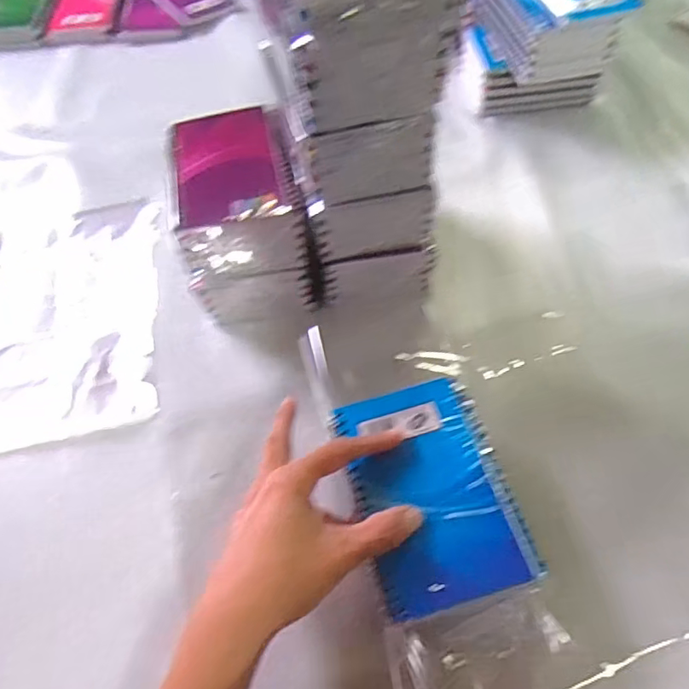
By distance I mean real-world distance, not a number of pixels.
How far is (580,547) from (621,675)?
7.2cm

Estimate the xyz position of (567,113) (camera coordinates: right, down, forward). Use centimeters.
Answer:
(24.4, -25.3, 60.0)

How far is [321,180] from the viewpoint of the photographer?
1.204 feet

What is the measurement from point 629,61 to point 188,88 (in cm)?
52.0

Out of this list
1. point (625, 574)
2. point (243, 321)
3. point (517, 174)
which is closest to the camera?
point (625, 574)

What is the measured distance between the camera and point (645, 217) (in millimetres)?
512

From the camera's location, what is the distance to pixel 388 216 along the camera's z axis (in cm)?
40.7

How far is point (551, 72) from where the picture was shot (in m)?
0.538

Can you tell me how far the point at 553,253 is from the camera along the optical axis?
0.495 m

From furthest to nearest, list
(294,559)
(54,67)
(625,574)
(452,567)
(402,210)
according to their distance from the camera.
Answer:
(54,67) → (402,210) → (625,574) → (452,567) → (294,559)

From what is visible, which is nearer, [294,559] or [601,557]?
[294,559]

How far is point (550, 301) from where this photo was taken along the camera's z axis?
46.4 centimetres

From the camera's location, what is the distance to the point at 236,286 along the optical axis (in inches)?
17.06

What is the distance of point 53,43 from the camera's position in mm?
714

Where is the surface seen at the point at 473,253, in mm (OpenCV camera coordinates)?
(117, -82, 497)

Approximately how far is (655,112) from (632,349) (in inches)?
12.35

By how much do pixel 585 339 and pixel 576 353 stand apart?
0.015m

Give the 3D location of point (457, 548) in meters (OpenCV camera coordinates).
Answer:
(0.064, 0.115, 0.308)

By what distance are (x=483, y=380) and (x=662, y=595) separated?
0.582 ft

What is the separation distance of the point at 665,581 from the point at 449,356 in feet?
0.676

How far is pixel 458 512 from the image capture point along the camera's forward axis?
319 mm

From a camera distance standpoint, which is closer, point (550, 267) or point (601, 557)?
point (601, 557)

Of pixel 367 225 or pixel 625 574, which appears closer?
pixel 625 574
